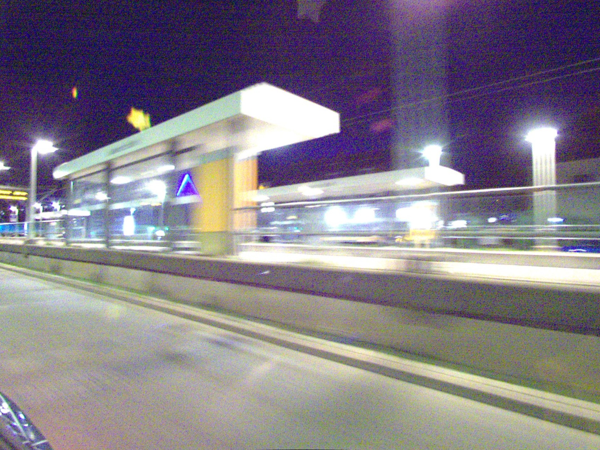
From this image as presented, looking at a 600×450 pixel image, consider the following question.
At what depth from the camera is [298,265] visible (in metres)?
5.37

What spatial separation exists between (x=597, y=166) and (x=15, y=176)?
91.3 m

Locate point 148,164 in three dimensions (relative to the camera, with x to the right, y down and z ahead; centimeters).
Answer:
(-459, -178, 1141)

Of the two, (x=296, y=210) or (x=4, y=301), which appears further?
(x=4, y=301)

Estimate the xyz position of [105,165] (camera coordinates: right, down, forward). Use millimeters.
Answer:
(-5865, -1752, 11368)

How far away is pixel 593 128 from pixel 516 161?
2455 cm

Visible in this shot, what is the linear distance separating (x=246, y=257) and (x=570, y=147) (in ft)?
85.7

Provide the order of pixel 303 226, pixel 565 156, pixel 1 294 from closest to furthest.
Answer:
pixel 303 226, pixel 1 294, pixel 565 156

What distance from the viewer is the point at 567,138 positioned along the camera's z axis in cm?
2478

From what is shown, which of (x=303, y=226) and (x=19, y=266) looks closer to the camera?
(x=303, y=226)

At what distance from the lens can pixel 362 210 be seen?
40.8 meters

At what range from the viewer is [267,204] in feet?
20.1

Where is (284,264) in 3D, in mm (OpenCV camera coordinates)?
(-223, 561, 5503)

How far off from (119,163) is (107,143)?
32.2 inches

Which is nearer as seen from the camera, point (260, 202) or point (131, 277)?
point (260, 202)

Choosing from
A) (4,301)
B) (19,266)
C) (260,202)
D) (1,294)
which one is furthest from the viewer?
(19,266)

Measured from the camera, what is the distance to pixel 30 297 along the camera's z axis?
8352 millimetres

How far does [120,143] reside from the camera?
32.5 ft

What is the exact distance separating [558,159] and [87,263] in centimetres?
2624

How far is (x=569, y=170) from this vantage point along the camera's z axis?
23.2 meters

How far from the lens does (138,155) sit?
10152 millimetres

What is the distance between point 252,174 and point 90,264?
1909 inches

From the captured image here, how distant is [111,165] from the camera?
11080mm
